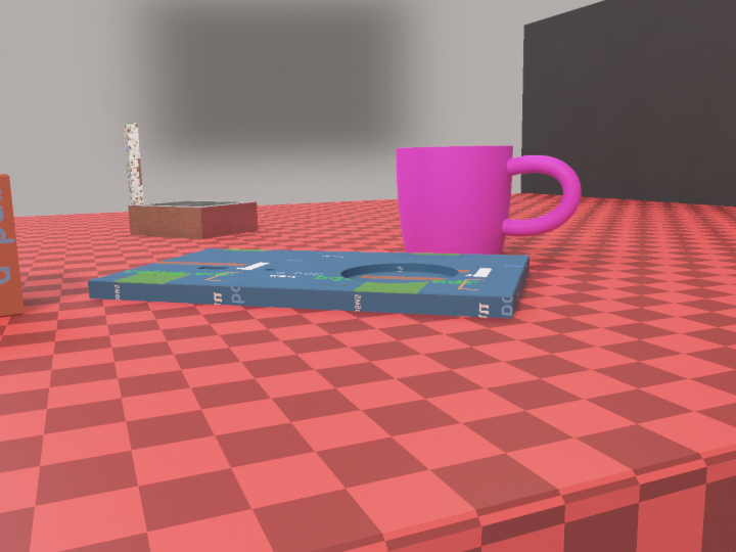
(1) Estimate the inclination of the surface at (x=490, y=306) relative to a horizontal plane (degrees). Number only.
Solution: 90
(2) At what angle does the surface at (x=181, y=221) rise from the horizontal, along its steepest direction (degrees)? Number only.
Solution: 90
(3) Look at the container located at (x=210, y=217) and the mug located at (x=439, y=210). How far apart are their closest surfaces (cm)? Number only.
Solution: 16.4
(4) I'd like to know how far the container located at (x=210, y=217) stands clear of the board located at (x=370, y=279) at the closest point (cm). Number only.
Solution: 12.2
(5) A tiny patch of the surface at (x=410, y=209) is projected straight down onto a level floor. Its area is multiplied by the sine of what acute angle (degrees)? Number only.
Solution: 5
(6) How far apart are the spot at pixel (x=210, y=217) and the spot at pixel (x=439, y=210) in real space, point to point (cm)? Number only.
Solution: 20.6
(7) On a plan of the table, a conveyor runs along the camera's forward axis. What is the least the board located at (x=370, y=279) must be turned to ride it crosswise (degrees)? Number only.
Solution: 16
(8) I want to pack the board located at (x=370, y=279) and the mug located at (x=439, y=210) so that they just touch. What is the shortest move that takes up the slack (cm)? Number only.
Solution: 3.8
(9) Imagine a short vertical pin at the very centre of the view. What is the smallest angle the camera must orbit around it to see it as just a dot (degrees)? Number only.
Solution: 80
